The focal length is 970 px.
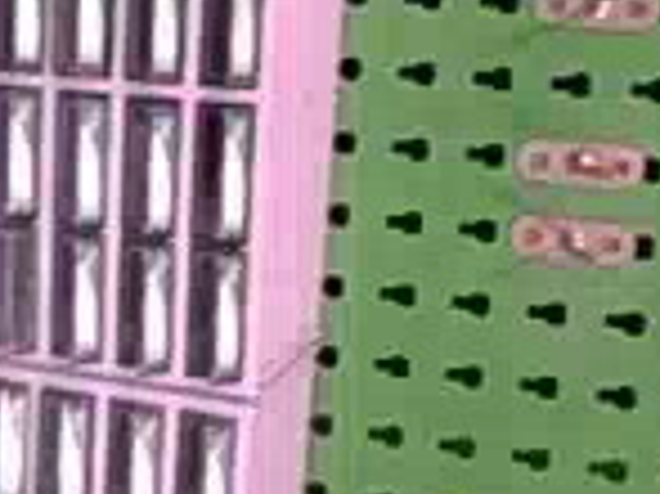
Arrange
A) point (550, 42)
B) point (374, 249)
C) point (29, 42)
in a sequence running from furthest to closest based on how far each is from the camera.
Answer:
point (374, 249) → point (550, 42) → point (29, 42)

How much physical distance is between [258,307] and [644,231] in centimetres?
25.7

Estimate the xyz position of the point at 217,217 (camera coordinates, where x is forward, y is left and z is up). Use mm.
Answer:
(530, 61, 16)

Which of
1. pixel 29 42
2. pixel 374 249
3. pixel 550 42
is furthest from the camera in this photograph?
pixel 374 249

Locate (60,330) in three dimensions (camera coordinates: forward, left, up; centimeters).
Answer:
(56.2, 15.6, -4.8)

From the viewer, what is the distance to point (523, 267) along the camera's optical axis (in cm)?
64.0

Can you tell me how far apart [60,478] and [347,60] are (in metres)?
0.328

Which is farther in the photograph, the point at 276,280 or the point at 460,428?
the point at 460,428

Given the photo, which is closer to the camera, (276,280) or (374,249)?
(276,280)

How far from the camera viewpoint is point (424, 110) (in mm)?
641

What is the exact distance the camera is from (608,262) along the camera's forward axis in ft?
2.054

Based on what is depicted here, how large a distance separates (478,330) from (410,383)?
6.0 centimetres

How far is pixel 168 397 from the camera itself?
21.20 inches

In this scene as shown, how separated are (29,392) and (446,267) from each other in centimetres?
27.7

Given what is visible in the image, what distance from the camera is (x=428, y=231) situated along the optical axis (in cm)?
65.1

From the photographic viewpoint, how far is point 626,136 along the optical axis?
61.3 centimetres

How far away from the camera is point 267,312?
0.553 metres

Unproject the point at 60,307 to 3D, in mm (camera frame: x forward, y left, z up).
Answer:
(559, 155, -35)

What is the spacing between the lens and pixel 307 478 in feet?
2.280

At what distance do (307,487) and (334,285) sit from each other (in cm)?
14.6

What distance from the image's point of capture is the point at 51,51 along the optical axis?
0.530 m

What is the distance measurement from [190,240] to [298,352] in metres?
0.139

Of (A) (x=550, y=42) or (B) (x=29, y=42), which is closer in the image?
(B) (x=29, y=42)
